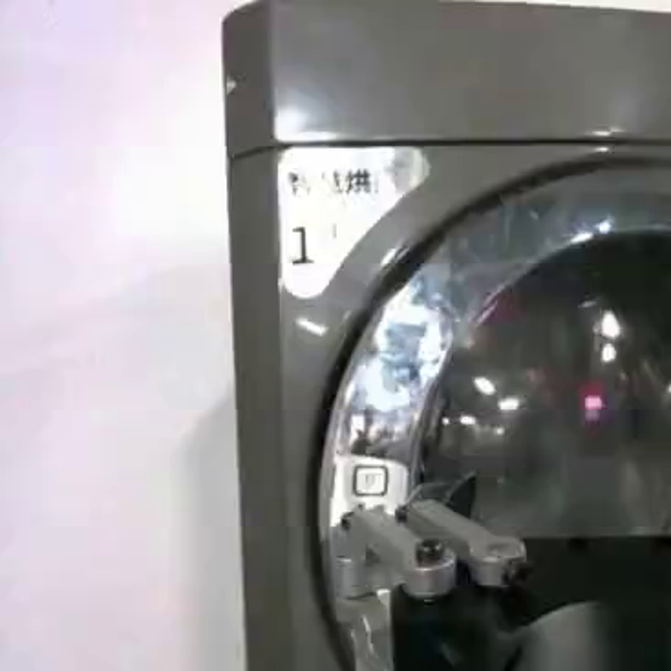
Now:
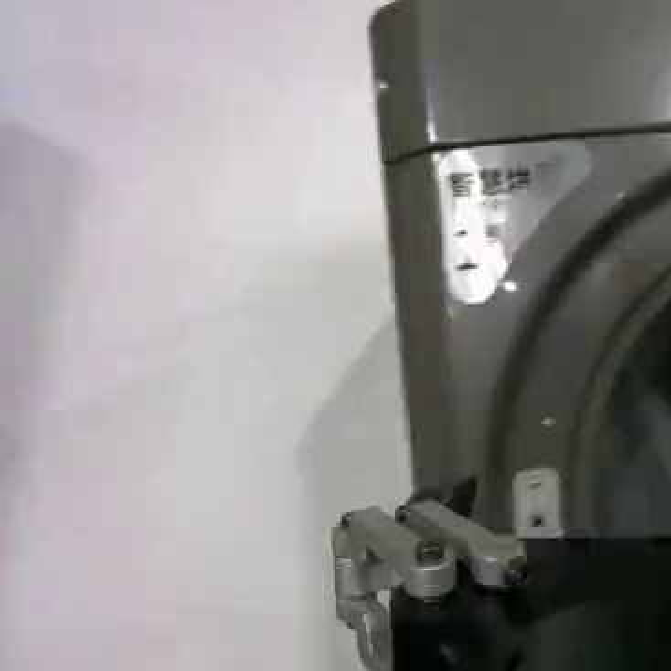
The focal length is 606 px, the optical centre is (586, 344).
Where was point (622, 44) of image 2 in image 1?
[466, 61]
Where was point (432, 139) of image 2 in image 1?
[277, 138]
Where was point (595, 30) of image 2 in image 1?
[440, 46]
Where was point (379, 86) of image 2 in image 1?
[228, 83]
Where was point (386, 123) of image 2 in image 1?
[232, 119]
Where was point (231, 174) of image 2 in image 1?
[120, 167]
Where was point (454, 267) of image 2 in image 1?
[290, 262]
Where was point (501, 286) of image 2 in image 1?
[334, 283]
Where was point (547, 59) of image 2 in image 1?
[392, 70]
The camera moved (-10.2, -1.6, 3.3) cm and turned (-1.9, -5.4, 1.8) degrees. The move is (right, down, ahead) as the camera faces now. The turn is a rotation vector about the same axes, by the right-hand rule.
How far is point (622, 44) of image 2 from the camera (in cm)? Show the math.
Same point in image 1: (466, 61)
Lens distortion: small
Corrected for the turn = (466, 61) rotated by (1.9, 5.4, -1.8) degrees = (514, 44)
Shift in x = 514 - 622 = -108 px
Pixels from centre = 514 - 586 = -72 px
Depth = (focal length * move right - pixels from centre * move ahead) / shift = (606 * (-10.2) - (-72) * 3.3) / (-108) = (-6181.2 - (-237.6)) / (-108) = -5943.6 / (-108) = 55.0 cm
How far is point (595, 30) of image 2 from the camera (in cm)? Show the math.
Same point in image 1: (440, 46)
Lens distortion: small
Corrected for the turn = (440, 46) rotated by (1.9, 5.4, -1.8) degrees = (488, 30)
Shift in x = 488 - 595 = -107 px
Pixels from centre = 488 - 586 = -98 px
Depth = (focal length * move right - pixels from centre * move ahead) / shift = (606 * (-10.2) - (-98) * 3.3) / (-107) = (-6181.2 - (-323.4)) / (-107) = -5857.8 / (-107) = 54.7 cm
